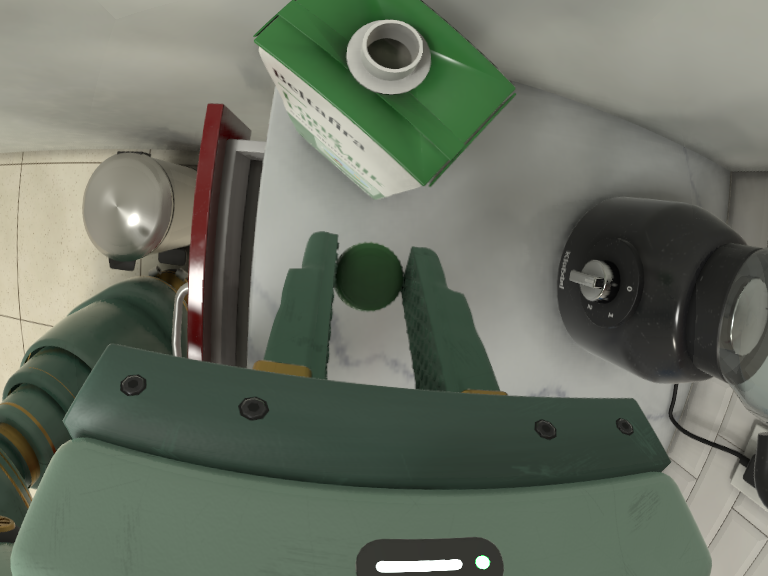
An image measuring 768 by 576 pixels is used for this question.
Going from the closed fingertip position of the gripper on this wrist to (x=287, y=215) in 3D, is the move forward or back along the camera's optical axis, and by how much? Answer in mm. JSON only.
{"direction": "forward", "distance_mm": 172}

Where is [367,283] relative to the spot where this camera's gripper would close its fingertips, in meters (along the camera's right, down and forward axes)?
(-0.001, 0.008, -0.006)

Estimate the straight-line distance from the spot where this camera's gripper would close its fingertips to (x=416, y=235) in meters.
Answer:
0.195

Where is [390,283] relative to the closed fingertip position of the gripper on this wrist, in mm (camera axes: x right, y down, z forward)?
(8, 8, -4)

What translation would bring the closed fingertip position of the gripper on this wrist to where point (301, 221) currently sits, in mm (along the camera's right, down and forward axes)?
(-64, -46, 175)

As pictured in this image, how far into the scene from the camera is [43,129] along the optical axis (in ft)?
2.075

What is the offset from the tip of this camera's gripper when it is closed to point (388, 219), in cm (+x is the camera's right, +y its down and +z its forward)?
(0.9, -4.9, 18.3)

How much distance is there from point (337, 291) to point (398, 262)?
0.025 meters

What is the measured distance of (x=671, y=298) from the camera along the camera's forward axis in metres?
0.228

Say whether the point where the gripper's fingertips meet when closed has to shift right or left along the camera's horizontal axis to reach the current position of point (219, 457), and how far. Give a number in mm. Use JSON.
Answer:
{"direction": "left", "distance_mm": 18}

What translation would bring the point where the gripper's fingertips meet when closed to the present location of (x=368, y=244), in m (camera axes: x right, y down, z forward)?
(-0.001, -0.006, -0.006)

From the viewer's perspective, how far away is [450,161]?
144mm

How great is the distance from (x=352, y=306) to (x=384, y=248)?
0.081ft

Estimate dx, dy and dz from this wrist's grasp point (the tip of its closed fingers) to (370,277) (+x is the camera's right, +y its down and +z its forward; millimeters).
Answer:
(0, 6, -5)

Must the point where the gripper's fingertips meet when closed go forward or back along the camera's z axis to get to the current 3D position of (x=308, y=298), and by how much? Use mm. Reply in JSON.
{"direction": "back", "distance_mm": 47}

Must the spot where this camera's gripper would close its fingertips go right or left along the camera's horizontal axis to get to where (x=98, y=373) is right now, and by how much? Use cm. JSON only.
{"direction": "left", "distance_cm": 4.2}

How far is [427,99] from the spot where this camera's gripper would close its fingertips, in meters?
0.066

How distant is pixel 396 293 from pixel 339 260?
2.5 cm

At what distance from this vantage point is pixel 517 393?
1.261 ft

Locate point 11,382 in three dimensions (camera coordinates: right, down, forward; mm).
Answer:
(-720, 183, 512)
